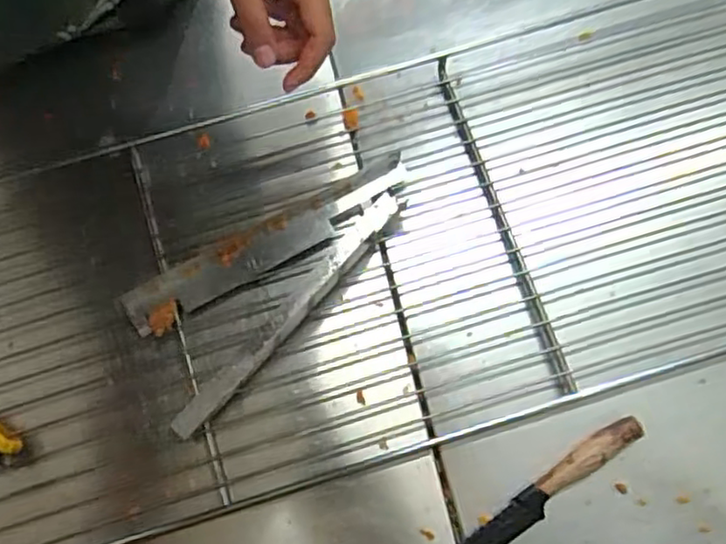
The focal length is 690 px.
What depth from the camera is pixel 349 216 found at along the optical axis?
559 mm

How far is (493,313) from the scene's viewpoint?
21.59 inches

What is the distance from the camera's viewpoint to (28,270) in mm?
572

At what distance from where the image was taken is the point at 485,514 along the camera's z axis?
0.495 m

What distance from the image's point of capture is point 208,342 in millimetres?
527

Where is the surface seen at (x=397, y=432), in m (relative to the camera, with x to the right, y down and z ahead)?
(0.026, 0.121, 0.515)

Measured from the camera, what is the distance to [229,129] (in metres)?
0.586

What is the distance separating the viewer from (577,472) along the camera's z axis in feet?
1.622

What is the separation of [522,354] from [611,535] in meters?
0.144

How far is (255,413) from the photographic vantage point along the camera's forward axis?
1.690 ft

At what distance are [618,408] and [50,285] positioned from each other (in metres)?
0.468

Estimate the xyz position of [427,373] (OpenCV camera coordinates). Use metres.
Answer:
(0.049, 0.078, 0.525)

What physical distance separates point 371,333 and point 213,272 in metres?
0.133

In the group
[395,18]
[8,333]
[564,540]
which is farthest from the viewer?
[395,18]

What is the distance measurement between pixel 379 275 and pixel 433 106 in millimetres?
157

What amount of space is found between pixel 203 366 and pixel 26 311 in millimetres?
167

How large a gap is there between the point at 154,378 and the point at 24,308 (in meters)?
0.136

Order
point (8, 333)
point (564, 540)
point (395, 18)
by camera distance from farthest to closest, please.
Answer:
1. point (395, 18)
2. point (8, 333)
3. point (564, 540)

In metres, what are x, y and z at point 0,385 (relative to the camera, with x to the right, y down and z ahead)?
(-0.286, 0.090, 0.530)

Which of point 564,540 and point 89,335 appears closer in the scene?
point 564,540

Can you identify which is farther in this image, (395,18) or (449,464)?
(395,18)

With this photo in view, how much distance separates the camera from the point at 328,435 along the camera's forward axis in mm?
516

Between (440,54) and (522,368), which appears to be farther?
(440,54)
